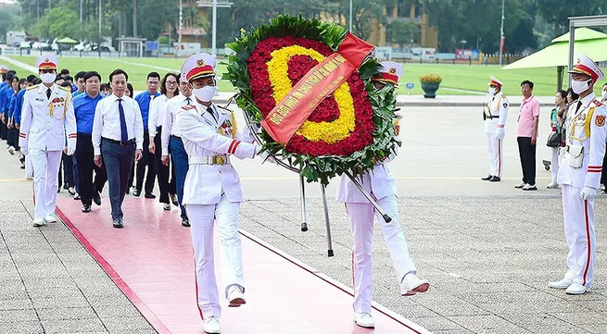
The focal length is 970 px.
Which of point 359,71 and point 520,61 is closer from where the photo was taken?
point 359,71

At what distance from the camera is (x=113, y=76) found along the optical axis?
12406mm

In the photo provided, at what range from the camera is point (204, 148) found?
7.29 m

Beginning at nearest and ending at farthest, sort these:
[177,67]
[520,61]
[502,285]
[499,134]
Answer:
[502,285] → [499,134] → [520,61] → [177,67]

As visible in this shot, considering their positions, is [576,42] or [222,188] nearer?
[222,188]

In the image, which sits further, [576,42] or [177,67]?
[177,67]

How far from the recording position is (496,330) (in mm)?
7434

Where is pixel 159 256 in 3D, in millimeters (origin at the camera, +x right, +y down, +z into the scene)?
(-1518, 950, 10273)

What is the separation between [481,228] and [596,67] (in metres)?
3.92

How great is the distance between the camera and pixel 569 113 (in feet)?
30.3

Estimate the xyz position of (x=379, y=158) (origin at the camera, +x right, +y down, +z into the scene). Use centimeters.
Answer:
(56, -6, 713)

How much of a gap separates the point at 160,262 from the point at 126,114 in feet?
10.1

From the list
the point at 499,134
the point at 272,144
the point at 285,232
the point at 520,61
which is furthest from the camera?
the point at 520,61

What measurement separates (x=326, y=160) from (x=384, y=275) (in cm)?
289

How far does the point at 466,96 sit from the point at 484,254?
40.2 metres

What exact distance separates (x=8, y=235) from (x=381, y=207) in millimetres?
5661

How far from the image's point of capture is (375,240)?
11578mm

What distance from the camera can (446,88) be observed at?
59.0m

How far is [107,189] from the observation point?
1576 centimetres

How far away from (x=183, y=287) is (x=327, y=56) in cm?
272

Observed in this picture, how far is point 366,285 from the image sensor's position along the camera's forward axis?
24.4ft

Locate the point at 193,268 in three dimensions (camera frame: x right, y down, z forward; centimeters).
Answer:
(-109, 101, 965)

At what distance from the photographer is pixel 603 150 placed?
8.85 metres
